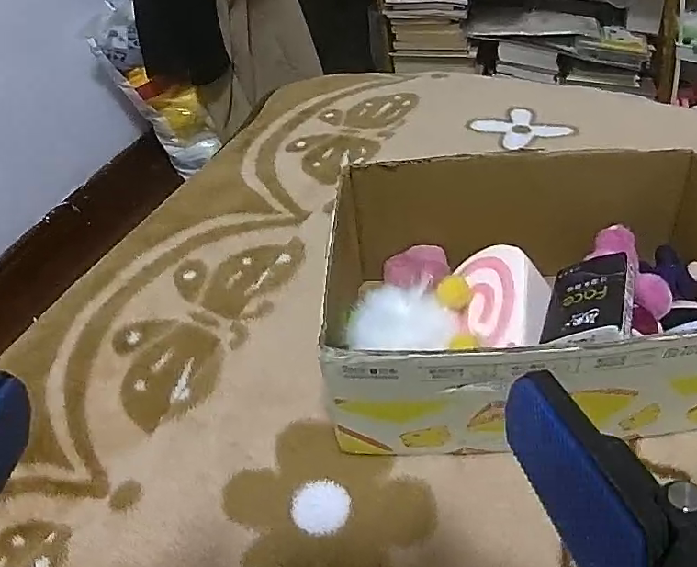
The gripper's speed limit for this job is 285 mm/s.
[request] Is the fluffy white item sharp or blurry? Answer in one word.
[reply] Blurry
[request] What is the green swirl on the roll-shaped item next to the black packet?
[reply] The swirl on the roll-shaped item is pink, not green.
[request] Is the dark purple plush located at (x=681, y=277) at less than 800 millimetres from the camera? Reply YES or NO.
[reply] YES
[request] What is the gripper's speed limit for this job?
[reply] 285 mm/s
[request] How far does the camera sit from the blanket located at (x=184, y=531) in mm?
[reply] The depth at the blanket located at (x=184, y=531) is 289 millimetres.
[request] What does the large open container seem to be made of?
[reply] Cardboard
